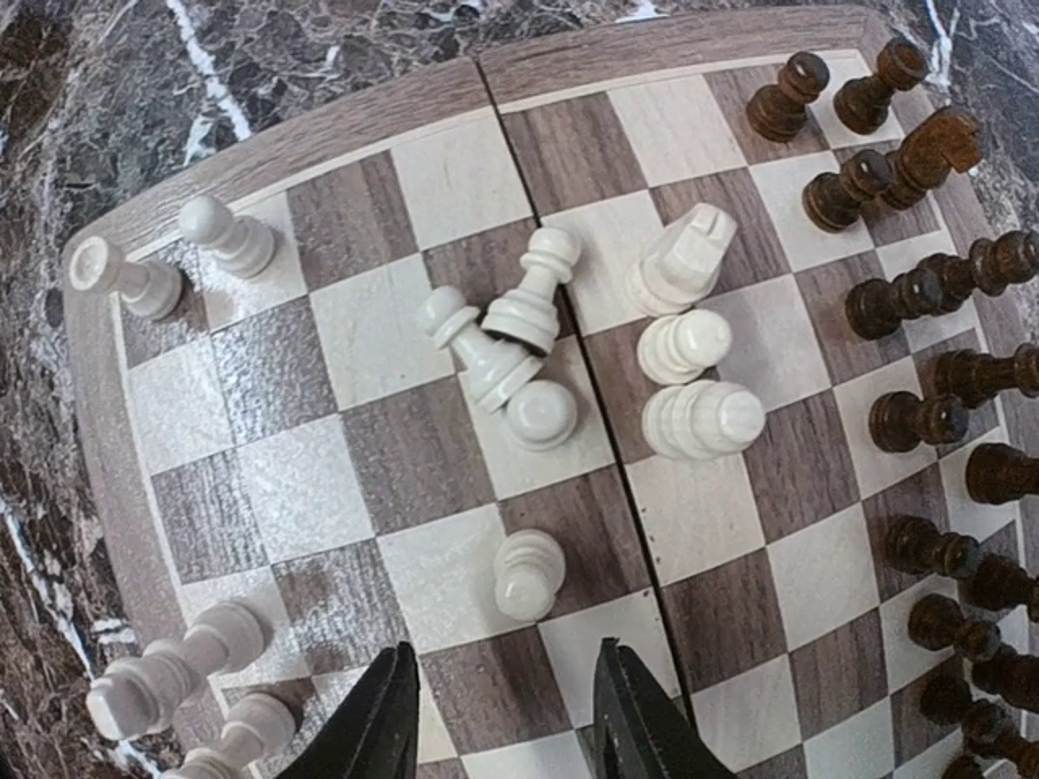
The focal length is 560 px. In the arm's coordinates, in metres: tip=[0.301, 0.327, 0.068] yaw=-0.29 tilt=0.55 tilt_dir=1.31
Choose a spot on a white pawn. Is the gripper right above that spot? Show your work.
White pawn: at (150, 284)
Where the gripper would land: (508, 626)
Error right in the image ≈ -0.092 m
Error up in the image ≈ 0.081 m
Image right, in the arm's axes = (cos(yaw), sin(yaw)) = (cos(-0.29), sin(-0.29)) = (0.958, -0.286)
Image up, in the arm's axes = (-sin(yaw), cos(yaw)) = (0.286, 0.958)
Move = error right * image right + error up * image up = -0.092 * (0.958, -0.286) + 0.081 * (0.286, 0.958) = (-0.065, 0.104) m
Goal = tip + move = (0.301, 0.327) + (-0.065, 0.104) = (0.236, 0.431) m
Distance to move = sqrt((-0.065)^2 + 0.104^2) = 0.123 m
Lined up (within 0.02 m)? 0.123 >= 0.02, so no
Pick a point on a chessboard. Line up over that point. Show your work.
Chessboard: at (294, 458)
Where the gripper would land: (508, 626)
Error right in the image ≈ -0.052 m
Error up in the image ≈ 0.039 m
Image right, in the arm's axes = (cos(yaw), sin(yaw)) = (cos(-0.29), sin(-0.29)) = (0.958, -0.286)
Image up, in the arm's axes = (-sin(yaw), cos(yaw)) = (0.286, 0.958)
Move = error right * image right + error up * image up = -0.052 * (0.958, -0.286) + 0.039 * (0.286, 0.958) = (-0.039, 0.052) m
Goal = tip + move = (0.301, 0.327) + (-0.039, 0.052) = (0.262, 0.379) m
Distance to move = sqrt((-0.039)^2 + 0.052^2) = 0.065 m
Already lined up (within 0.02 m)? 0.065 >= 0.02, so no
